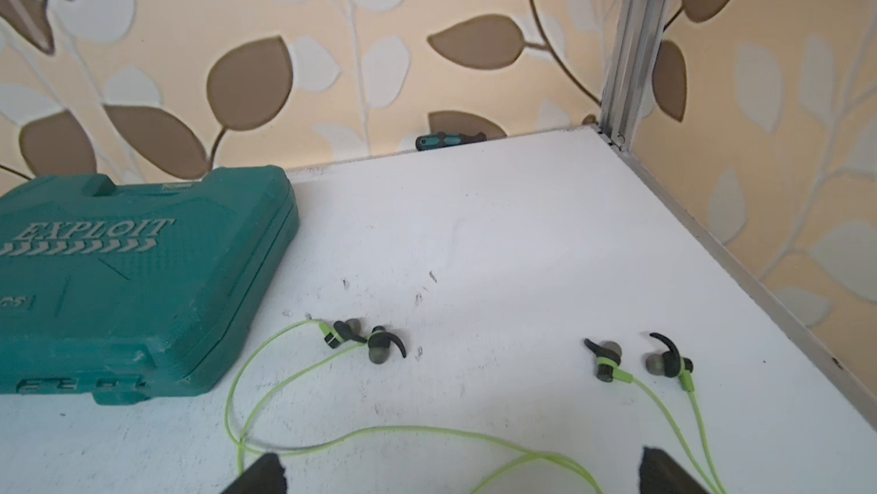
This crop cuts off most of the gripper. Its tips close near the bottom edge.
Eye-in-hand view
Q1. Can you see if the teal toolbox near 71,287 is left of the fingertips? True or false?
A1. True

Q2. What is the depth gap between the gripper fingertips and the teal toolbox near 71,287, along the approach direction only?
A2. Something like 6.2 in.

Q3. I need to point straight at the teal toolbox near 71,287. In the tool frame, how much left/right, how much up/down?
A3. It's 10.1 in left and 1.8 in down.

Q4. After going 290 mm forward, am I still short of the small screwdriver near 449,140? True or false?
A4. True

